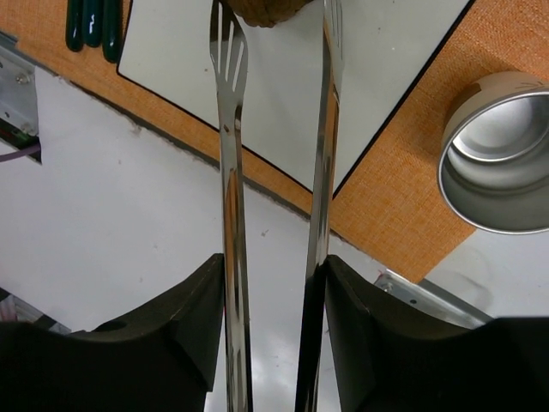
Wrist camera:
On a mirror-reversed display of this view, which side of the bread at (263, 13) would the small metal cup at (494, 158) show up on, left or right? Left.
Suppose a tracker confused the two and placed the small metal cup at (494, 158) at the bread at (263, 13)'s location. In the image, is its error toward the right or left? Left.
